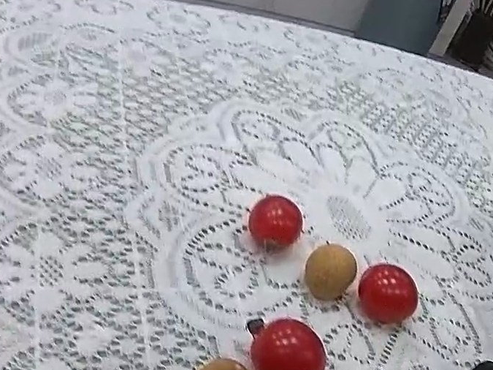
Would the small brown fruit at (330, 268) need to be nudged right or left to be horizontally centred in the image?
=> left
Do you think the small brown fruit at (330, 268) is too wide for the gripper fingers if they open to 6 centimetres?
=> No.
